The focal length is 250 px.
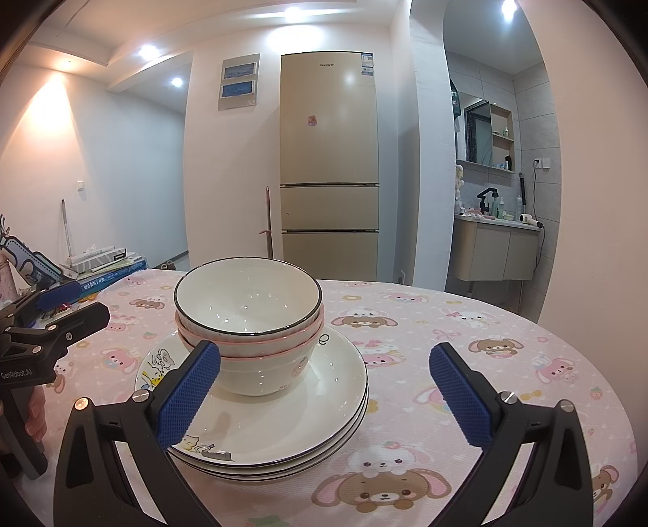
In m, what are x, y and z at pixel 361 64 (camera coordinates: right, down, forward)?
(0.219, -1.150, 1.020)

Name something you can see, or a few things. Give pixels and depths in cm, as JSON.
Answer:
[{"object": "black-rimmed ribbed bowl", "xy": [248, 302], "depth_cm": 21.3}, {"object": "worktop", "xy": [506, 365], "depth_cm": 23.8}]

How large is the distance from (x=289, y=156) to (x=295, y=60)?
1.988 ft

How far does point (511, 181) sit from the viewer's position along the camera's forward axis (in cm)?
161.0

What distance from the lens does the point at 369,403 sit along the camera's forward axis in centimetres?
21.3

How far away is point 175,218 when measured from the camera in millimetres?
3245

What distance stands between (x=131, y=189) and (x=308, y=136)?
2.551 meters

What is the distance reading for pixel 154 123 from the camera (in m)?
2.377

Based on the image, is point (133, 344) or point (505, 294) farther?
point (505, 294)

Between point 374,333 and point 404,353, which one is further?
point 374,333

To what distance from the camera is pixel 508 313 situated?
1.214 feet

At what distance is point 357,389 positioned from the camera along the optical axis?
0.184 m

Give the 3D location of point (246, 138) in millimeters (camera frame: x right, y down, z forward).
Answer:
(-567, -990, 1617)

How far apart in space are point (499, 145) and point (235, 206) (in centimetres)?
225.9

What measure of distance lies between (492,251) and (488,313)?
4.303 feet

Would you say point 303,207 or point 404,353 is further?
point 303,207

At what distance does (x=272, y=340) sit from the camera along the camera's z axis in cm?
14.5

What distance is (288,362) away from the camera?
15.6cm
